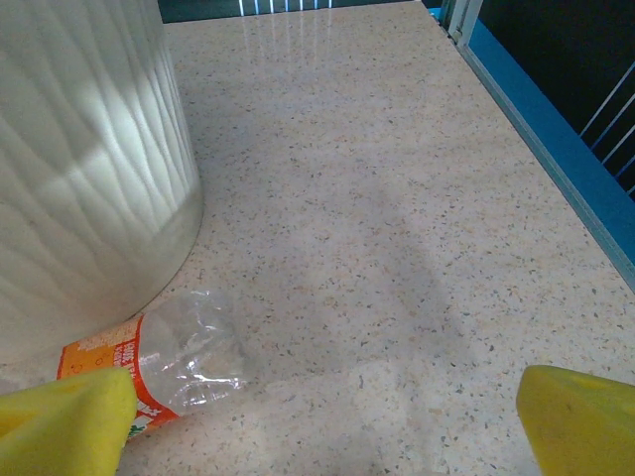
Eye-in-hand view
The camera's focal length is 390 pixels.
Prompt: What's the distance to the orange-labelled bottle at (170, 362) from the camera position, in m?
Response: 0.183 m

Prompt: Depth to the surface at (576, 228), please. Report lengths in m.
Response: 0.298 m

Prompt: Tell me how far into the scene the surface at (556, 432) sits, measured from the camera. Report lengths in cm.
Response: 7.9 cm

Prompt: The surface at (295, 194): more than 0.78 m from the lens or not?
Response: No

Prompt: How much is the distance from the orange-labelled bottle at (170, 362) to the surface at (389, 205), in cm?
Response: 19.8 cm

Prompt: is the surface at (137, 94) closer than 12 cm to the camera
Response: No

